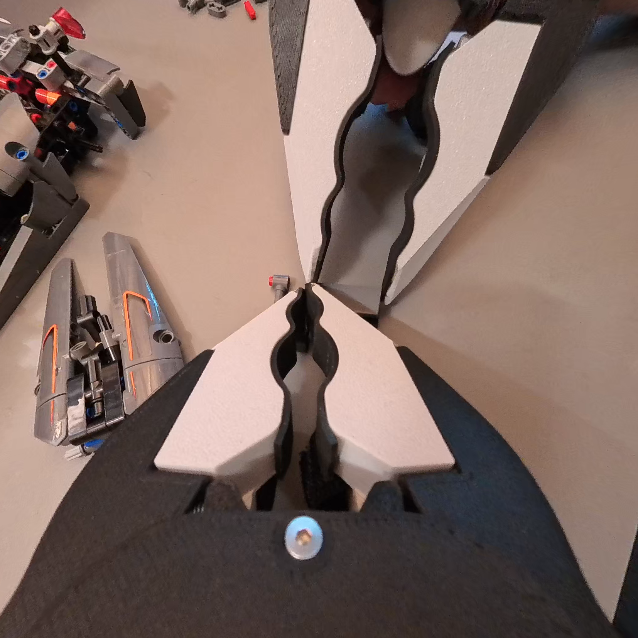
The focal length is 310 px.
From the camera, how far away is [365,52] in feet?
0.338

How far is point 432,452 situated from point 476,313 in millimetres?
112

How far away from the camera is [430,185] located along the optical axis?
11.8cm

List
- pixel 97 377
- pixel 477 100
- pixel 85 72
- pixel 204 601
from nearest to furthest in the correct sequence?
1. pixel 204 601
2. pixel 477 100
3. pixel 97 377
4. pixel 85 72

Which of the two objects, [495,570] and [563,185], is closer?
[495,570]

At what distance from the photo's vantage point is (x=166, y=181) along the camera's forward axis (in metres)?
0.189

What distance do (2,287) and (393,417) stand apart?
0.205 meters

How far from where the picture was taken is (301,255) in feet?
0.466

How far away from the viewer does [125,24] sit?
0.763 feet

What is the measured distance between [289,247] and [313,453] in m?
0.108

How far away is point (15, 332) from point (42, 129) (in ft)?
0.380

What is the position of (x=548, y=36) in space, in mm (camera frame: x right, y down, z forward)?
(67, -83, 96)

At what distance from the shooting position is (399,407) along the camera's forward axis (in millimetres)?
77

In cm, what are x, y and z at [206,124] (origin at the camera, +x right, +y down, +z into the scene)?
(-7.4, -12.6, 20.1)

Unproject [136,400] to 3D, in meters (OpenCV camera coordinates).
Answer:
(-0.078, 0.035, 0.128)

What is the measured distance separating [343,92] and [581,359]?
15.7 centimetres

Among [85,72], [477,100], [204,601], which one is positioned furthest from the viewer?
[85,72]

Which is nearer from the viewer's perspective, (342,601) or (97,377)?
(342,601)

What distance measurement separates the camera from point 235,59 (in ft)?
0.715

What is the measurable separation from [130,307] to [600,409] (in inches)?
8.83

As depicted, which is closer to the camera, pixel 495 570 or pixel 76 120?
pixel 495 570

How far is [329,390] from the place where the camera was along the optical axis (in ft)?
0.265

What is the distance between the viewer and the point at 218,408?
74 millimetres
